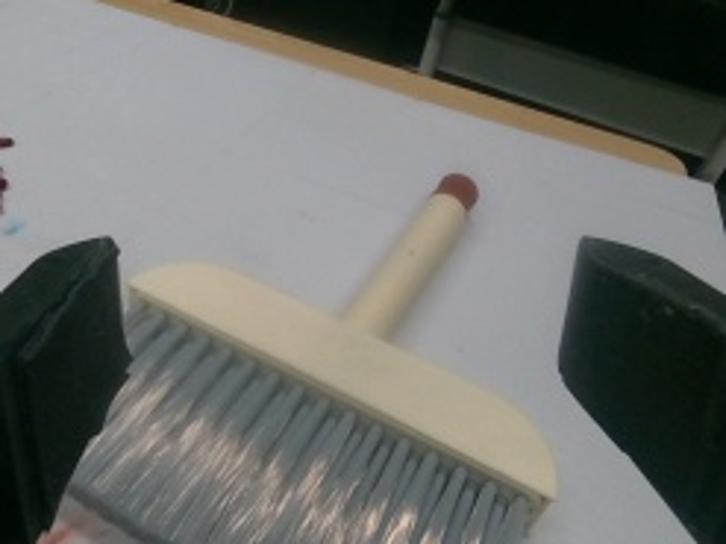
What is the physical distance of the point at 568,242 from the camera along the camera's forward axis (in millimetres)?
361

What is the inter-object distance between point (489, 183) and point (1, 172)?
272 mm

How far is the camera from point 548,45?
5.370 ft

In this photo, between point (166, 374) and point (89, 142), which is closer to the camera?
point (166, 374)

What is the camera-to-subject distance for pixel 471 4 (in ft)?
5.347

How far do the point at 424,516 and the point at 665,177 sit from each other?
0.336m

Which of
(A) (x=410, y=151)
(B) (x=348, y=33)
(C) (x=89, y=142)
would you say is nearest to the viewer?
(C) (x=89, y=142)

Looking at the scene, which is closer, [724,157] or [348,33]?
[724,157]

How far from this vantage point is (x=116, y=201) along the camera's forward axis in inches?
11.83

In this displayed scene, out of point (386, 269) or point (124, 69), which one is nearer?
point (386, 269)

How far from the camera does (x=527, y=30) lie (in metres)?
1.628

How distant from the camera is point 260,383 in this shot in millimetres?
222

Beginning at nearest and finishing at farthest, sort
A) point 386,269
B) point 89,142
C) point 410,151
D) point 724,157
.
point 386,269
point 89,142
point 410,151
point 724,157

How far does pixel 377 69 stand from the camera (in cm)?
54.4

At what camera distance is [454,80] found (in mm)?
1753

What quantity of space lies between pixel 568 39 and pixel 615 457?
156.0 centimetres

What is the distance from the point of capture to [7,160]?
1.002 feet

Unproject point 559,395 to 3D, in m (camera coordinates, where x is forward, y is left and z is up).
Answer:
(0.270, -0.079, -0.050)

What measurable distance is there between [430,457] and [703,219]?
28.6 centimetres

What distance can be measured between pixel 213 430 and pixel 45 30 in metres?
0.366

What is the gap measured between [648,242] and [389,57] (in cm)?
154.8

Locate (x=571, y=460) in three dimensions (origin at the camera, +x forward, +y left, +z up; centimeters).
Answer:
(24.6, -7.6, -6.9)

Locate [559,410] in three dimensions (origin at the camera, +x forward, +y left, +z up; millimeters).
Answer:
(263, -77, -54)
